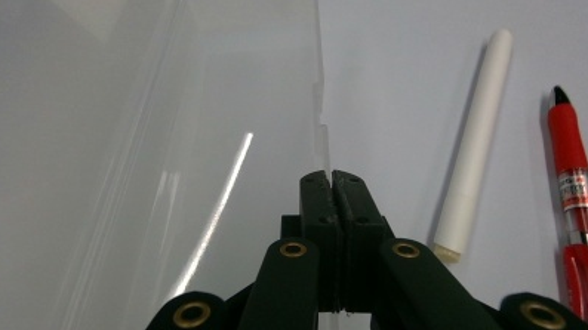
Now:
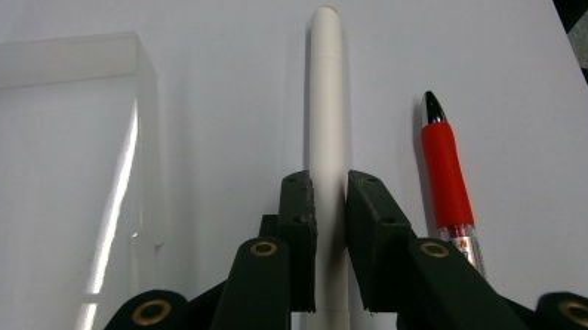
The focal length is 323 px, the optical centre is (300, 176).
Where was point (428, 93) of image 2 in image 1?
[557, 88]
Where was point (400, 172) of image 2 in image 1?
[528, 138]
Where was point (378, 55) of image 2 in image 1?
[515, 62]
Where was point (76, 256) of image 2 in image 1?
[304, 150]
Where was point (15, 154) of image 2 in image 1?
[270, 92]
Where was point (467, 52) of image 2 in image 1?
out of view
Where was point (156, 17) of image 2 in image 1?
[356, 25]
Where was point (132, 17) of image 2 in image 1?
[341, 24]
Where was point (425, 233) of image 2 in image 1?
[546, 178]
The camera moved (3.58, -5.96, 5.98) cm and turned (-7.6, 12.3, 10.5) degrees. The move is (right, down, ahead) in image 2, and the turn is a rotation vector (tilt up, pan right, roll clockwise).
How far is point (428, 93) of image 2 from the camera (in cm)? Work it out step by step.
Match in image 1: (557, 88)
Lens distortion: small
Corrected for the turn = (557, 88) rotated by (7.6, -12.3, -10.5) degrees = (447, 18)
Parallax in y = 18 - 93 = -75 px
Pixels from centre = 18 - 176 = -158 px
Depth = (focal length * move down - pixels from centre * move ahead) / parallax = (323 * (-5.96) - (-158) * 5.98) / (-75) = (-1925.08 - (-944.84)) / (-75) = -980.24 / (-75) = 13.1 cm
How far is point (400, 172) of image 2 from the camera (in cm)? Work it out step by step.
Match in image 1: (528, 138)
Lens distortion: small
Corrected for the turn = (528, 138) rotated by (7.6, -12.3, -10.5) degrees = (429, 69)
Parallax in y = 69 - 172 = -103 px
Pixels from centre = 69 - 176 = -107 px
Depth = (focal length * move down - pixels from centre * move ahead) / parallax = (323 * (-5.96) - (-107) * 5.98) / (-103) = (-1925.08 - (-639.86)) / (-103) = -1285.22 / (-103) = 12.5 cm
